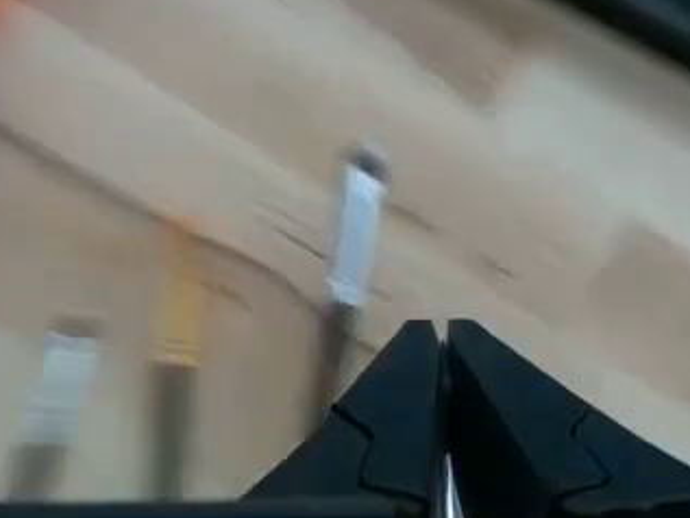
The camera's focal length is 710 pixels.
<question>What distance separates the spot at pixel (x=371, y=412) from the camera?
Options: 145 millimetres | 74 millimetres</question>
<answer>74 millimetres</answer>
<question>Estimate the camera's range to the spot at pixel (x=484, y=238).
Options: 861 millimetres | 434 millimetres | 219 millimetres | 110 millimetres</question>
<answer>219 millimetres</answer>
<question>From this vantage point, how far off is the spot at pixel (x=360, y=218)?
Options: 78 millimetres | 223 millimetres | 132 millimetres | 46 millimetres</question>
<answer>223 millimetres</answer>
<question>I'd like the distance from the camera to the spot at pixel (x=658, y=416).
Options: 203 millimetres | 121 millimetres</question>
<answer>203 millimetres</answer>
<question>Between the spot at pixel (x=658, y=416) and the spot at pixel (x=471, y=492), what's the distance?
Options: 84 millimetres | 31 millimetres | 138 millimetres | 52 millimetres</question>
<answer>138 millimetres</answer>
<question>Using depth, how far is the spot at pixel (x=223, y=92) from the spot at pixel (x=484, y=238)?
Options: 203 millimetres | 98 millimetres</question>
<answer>98 millimetres</answer>
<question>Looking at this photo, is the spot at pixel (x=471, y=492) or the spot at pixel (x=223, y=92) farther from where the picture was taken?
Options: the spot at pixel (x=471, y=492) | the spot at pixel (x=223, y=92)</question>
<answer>the spot at pixel (x=223, y=92)</answer>
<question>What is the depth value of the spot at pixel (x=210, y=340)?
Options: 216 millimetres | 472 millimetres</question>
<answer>216 millimetres</answer>
